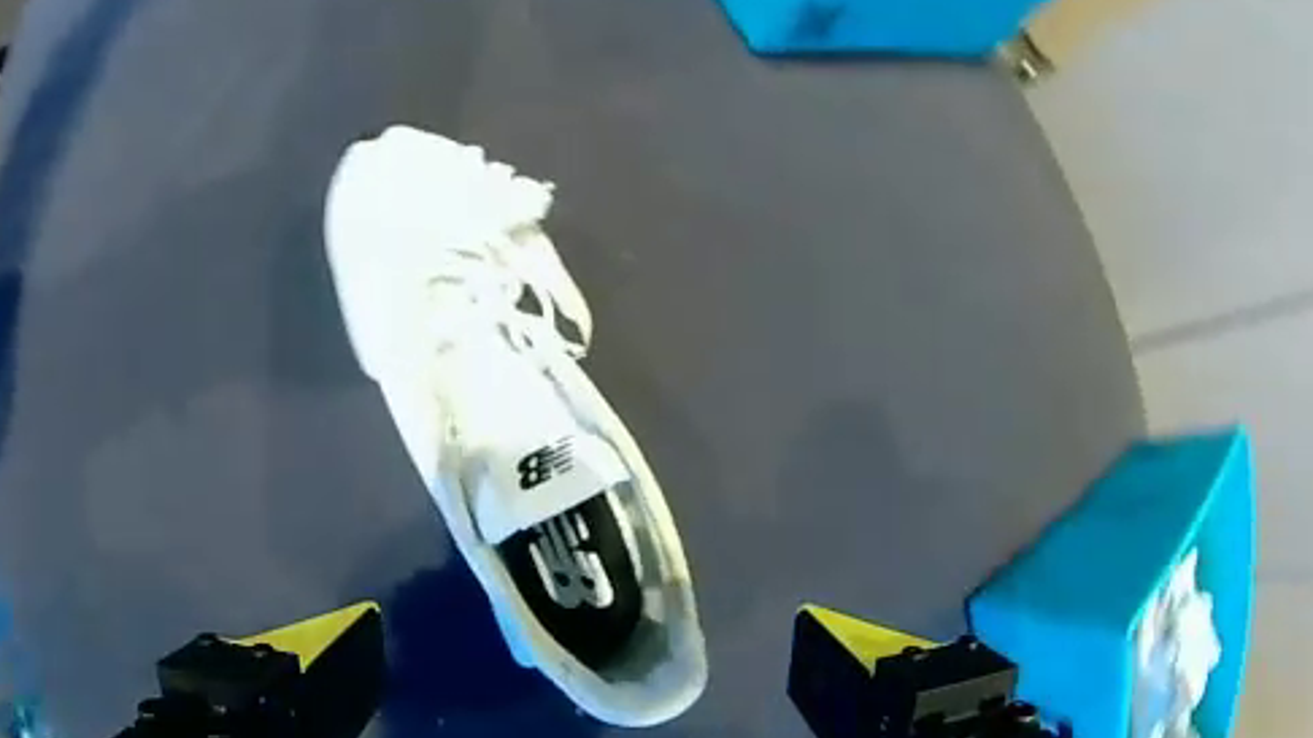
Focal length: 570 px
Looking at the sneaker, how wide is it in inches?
2.9 in.
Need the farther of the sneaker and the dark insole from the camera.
The dark insole.
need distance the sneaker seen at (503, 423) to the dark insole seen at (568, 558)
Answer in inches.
3.4 in.
